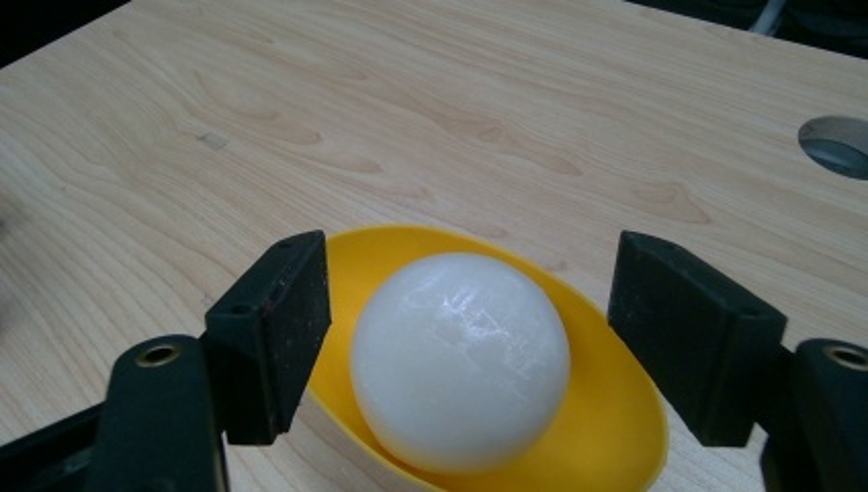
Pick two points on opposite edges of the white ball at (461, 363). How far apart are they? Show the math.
Physical size ~ 6.3 cm
Edge pixels: (351, 363), (568, 363)
Size in the image = 568 - 351 = 217 px
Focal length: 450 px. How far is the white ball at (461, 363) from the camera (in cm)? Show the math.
Depth = focal length * physical size / size in the image = 450 * 6.3 / 217 = 13.1 cm
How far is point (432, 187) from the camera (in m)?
0.25
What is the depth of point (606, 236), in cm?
21.9
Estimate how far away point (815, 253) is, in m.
0.20
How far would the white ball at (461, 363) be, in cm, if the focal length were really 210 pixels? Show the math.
Depth = focal length * physical size / size in the image = 210 * 6.3 / 217 = 6.1 cm
